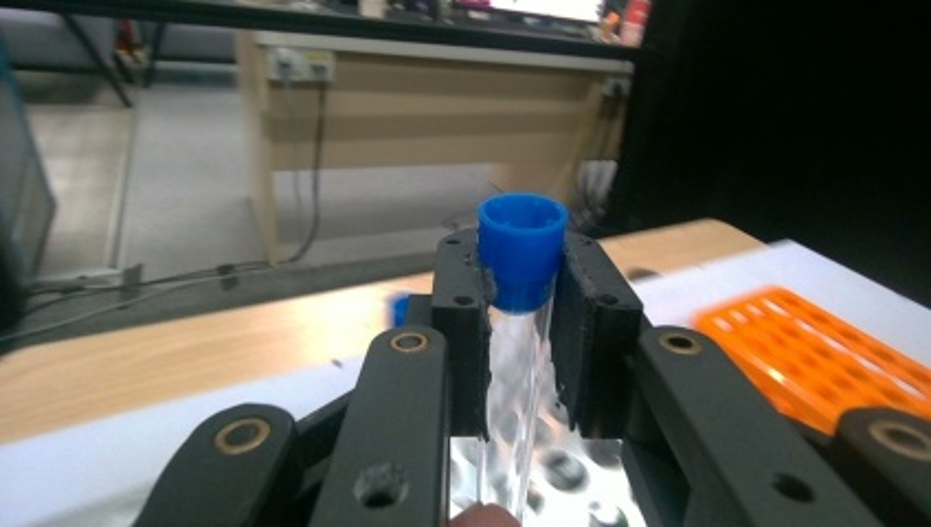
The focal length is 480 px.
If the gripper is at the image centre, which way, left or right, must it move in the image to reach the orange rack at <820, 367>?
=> right
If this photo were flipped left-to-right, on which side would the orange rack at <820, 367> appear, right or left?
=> left
